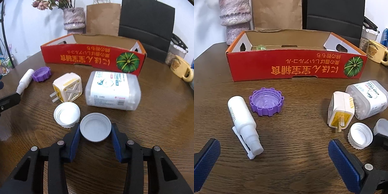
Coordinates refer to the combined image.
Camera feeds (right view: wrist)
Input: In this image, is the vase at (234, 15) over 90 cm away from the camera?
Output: No
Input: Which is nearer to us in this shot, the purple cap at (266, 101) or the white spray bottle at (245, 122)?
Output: white spray bottle
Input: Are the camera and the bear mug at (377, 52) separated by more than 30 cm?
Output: Yes
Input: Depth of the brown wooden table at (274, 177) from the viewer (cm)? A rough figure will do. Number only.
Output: 13
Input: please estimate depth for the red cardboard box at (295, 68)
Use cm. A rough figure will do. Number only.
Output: 26
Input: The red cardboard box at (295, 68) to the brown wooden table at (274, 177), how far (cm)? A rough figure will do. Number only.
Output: 21
